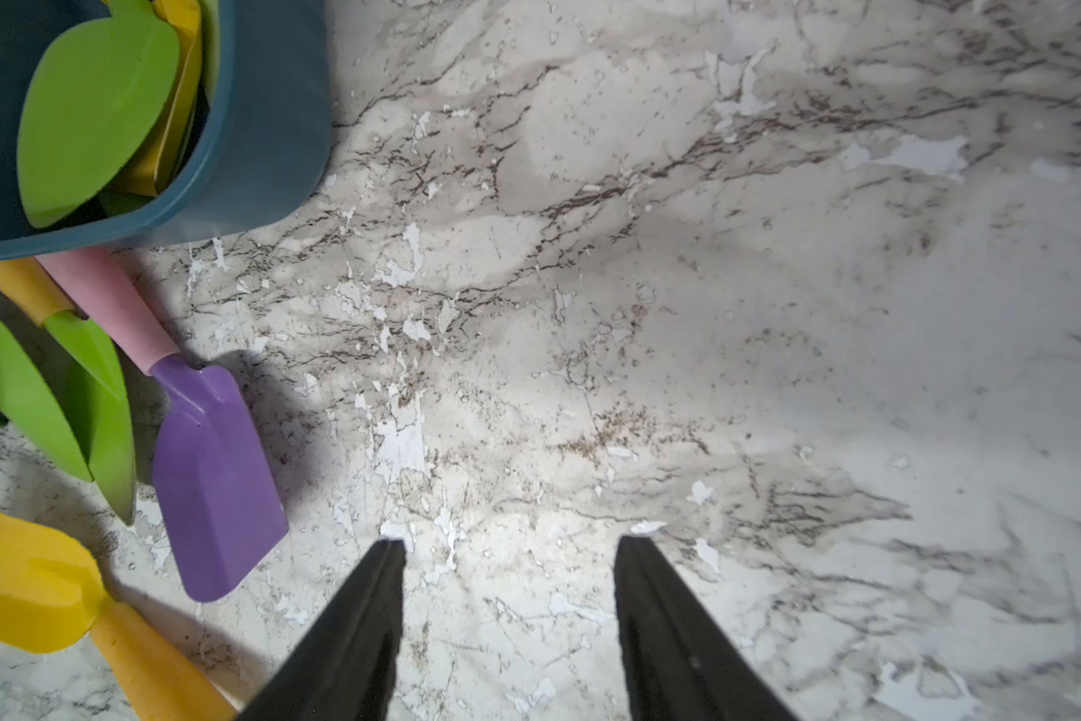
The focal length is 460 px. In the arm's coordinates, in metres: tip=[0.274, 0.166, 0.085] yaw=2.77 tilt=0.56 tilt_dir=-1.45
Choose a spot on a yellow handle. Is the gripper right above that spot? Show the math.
Yellow handle: pixel (171, 691)
Going straight down, the gripper lands at: (561, 460)
Gap right in the image: about -0.165 m
Gap up in the image: about -0.103 m
Image right, in the arm's axes = (cos(yaw), sin(yaw)) = (cos(2.77), sin(2.77)) = (-0.932, 0.363)
Image up, in the arm's axes = (-sin(yaw), cos(yaw)) = (-0.363, -0.932)
Move = gap right * image right + gap up * image up = -0.165 * (-0.932, 0.363) + (-0.103) * (-0.363, -0.932) = (0.191, 0.036) m
Target = tip + move = (0.274, 0.166) + (0.191, 0.036) = (0.465, 0.202) m
Length of the move = sqrt(0.191^2 + 0.036^2) = 0.194 m
Lined up (within 0.02 m)? 0.194 >= 0.02, so no
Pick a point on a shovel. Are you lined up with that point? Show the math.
Shovel: pixel (30, 597)
Going straight down, the gripper lands at: (561, 460)
Gap right in the image: about -0.290 m
Gap up in the image: about -0.096 m
Image right, in the arm's axes = (cos(yaw), sin(yaw)) = (cos(2.77), sin(2.77)) = (-0.932, 0.363)
Image up, in the arm's axes = (-sin(yaw), cos(yaw)) = (-0.363, -0.932)
Move = gap right * image right + gap up * image up = -0.290 * (-0.932, 0.363) + (-0.096) * (-0.363, -0.932) = (0.305, -0.016) m
Target = tip + move = (0.274, 0.166) + (0.305, -0.016) = (0.579, 0.150) m
Length of the move = sqrt(0.305^2 + (-0.016)^2) = 0.305 m
Lined up (within 0.02 m)? 0.305 >= 0.02, so no
